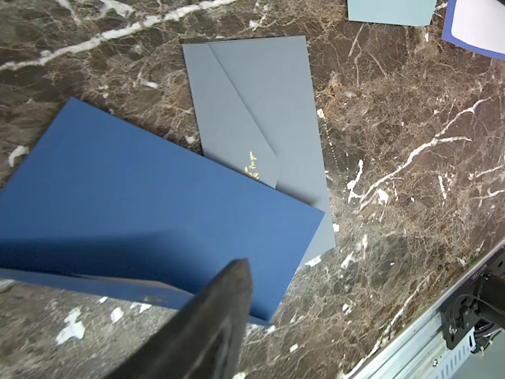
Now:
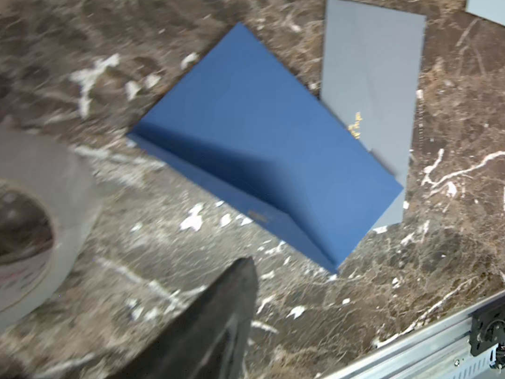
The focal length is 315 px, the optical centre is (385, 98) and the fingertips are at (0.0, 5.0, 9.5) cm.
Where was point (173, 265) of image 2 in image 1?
out of view
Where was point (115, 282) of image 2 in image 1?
out of view
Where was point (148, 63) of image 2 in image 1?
out of view
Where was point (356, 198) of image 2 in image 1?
[273, 240]
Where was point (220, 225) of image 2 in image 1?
[110, 322]
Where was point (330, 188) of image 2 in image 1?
[239, 240]
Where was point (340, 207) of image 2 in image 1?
[256, 255]
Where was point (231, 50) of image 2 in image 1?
[70, 129]
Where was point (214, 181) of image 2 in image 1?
[85, 281]
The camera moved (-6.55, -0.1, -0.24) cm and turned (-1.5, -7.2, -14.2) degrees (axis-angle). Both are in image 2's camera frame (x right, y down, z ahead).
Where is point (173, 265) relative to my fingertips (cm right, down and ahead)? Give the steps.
Match in image 1: out of view, so can't triangulate
Depth ≈ 25.2 cm
Right of the camera ≈ -17.0 cm
Down from the camera ≈ 12.5 cm
From the fingertips = (right, down, depth) − fingertips = (-17.0, 12.5, 25.2) − (0.0, 5.0, 9.5) = (-17.0, 7.5, 15.7) cm
If I closed now, would that point be between the fingertips? no
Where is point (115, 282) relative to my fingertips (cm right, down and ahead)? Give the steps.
Match in image 1: out of view, so can't triangulate
Depth ≈ 23.4 cm
Right of the camera ≈ -20.1 cm
Down from the camera ≈ 12.9 cm
From the fingertips = (right, down, depth) − fingertips = (-20.1, 12.9, 23.4) − (0.0, 5.0, 9.5) = (-20.1, 7.9, 13.9) cm
If I closed now, would that point be between the fingertips? no
